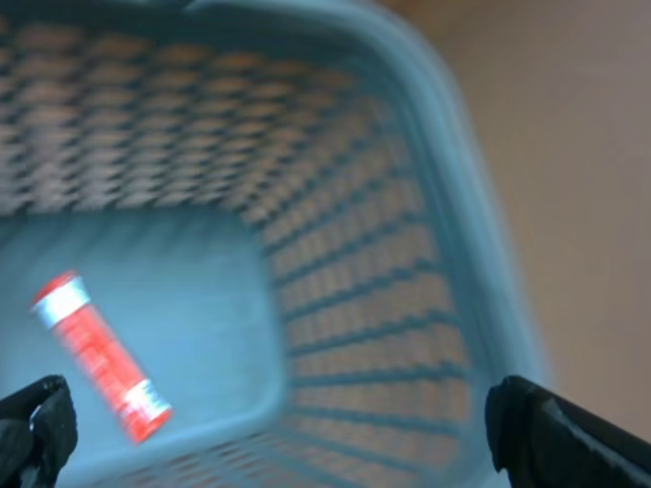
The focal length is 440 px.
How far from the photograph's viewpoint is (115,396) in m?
0.35

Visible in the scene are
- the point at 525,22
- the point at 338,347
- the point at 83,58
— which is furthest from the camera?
the point at 525,22

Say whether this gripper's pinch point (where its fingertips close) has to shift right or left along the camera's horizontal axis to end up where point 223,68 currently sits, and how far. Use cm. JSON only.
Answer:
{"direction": "left", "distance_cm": 5.8}

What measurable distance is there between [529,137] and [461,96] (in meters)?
0.14

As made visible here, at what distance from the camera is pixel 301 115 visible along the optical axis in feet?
1.13

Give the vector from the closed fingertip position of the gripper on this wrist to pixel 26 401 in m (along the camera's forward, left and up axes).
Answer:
(-0.019, 0.046, 0.005)

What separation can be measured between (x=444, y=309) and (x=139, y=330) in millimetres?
267

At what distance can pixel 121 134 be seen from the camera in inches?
12.20

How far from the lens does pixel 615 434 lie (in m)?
0.07

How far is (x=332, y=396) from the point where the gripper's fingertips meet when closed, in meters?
0.30

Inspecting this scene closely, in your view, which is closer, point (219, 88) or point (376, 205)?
point (219, 88)

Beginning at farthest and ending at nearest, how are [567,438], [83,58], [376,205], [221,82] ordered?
[376,205] > [221,82] > [83,58] > [567,438]

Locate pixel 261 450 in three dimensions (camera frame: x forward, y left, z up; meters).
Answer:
(0.371, 0.056, -0.177)

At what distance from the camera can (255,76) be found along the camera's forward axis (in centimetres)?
29.7

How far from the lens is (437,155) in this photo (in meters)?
0.29

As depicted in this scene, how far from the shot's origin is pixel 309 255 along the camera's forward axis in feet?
1.32

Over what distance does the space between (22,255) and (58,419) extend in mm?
343

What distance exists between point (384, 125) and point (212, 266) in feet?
0.76

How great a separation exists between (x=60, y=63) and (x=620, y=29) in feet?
1.95

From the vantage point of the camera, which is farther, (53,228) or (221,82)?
(53,228)

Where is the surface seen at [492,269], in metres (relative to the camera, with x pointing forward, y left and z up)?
(0.271, -0.099, -0.015)

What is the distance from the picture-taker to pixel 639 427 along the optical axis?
56.9cm

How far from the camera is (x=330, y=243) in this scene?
379 millimetres

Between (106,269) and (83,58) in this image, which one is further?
(106,269)

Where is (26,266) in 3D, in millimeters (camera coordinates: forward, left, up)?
(358, 259, -19)

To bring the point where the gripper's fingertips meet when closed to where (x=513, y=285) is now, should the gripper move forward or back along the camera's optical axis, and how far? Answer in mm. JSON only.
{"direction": "forward", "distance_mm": 178}

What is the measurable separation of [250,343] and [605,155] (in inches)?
19.05
